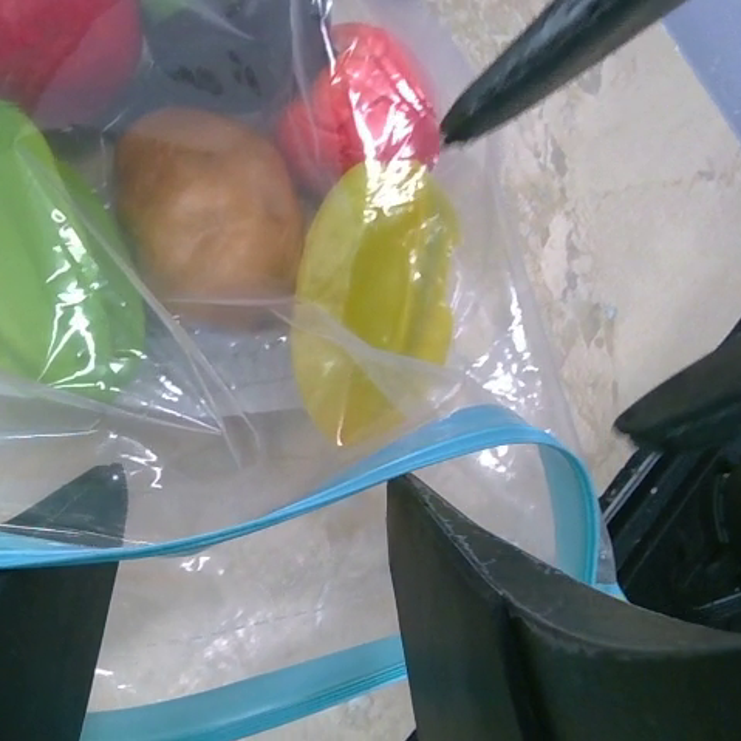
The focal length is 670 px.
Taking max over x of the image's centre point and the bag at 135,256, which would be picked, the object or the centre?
The centre
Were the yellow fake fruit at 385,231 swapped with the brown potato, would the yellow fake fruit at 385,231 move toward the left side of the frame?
Yes
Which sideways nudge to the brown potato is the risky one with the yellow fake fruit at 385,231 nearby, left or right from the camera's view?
Right
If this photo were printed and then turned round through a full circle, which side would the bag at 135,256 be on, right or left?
Left
